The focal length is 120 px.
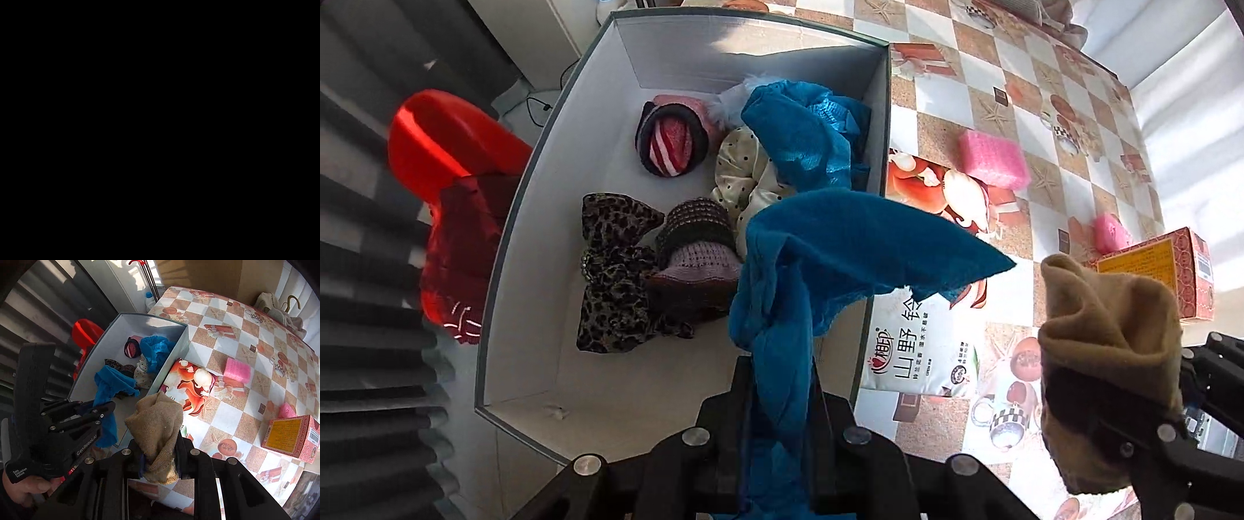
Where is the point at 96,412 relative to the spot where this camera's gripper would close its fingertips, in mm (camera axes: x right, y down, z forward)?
(-80, -17, 7)

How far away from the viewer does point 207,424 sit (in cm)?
26.8

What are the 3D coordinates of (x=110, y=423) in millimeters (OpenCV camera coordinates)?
(-73, 39, 164)

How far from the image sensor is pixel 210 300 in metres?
0.329

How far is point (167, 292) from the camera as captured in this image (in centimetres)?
38.1

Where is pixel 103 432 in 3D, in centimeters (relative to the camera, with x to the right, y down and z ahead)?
(-8.0, 5.0, 15.6)

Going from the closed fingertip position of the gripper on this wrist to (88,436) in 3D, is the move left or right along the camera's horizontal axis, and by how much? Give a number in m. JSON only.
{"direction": "left", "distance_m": 0.069}

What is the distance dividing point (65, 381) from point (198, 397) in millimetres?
1169

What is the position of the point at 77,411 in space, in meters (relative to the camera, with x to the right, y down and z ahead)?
(-0.114, 0.020, 0.140)

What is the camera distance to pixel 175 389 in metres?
0.234

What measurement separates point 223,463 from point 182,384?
17.6 centimetres

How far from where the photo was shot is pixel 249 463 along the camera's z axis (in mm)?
219

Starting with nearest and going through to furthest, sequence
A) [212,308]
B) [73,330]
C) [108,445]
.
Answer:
[108,445]
[212,308]
[73,330]

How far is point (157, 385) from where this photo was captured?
0.233 meters

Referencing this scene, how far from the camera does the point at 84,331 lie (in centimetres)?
60.0

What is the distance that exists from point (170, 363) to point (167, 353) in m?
0.024

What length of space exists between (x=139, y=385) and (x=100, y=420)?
0.165m

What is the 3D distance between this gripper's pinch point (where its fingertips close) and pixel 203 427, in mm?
174

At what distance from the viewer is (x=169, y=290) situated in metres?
0.380

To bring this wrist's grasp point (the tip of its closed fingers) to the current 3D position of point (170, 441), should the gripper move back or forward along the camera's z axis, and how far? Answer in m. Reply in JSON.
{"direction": "back", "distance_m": 0.036}

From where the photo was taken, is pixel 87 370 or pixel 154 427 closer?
pixel 154 427

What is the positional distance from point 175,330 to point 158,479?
11.35 inches

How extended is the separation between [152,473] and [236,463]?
6.5 cm

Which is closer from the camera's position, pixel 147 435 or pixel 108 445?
pixel 147 435

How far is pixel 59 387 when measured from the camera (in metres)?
0.848

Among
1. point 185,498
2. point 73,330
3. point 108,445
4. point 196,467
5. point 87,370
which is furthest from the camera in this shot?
point 73,330
